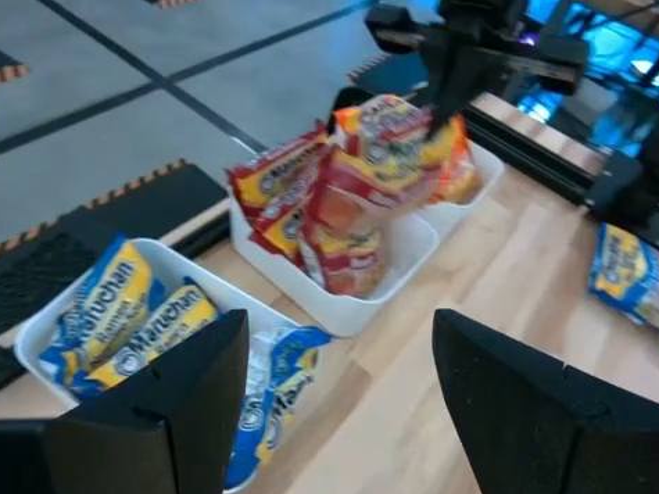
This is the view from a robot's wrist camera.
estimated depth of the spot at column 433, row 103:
396mm
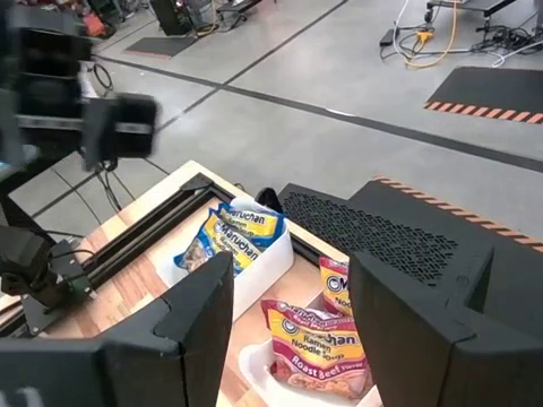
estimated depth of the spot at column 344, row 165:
2032mm
